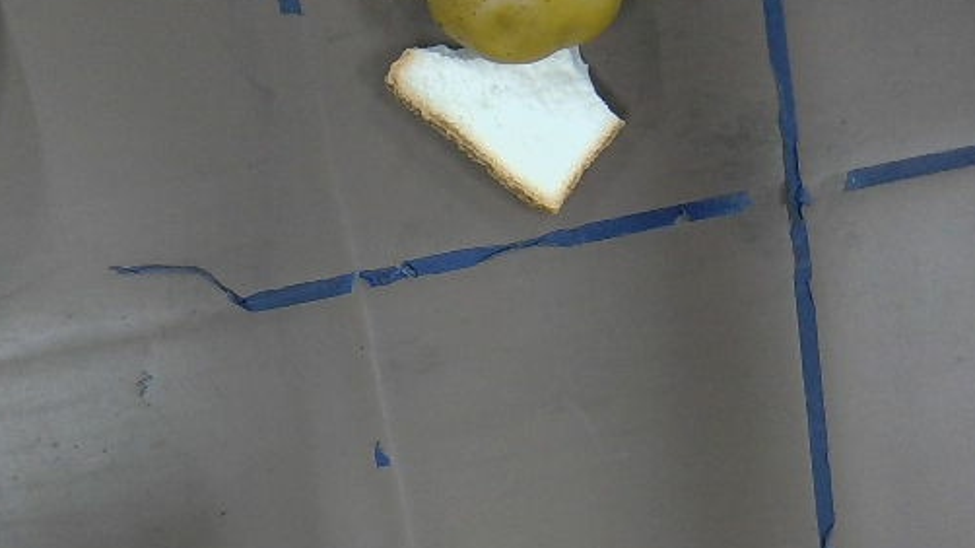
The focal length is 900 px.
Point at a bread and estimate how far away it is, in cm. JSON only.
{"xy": [535, 123], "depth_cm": 44.7}
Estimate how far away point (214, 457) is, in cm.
48.9
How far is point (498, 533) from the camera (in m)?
0.505
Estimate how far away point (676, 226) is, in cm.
47.5
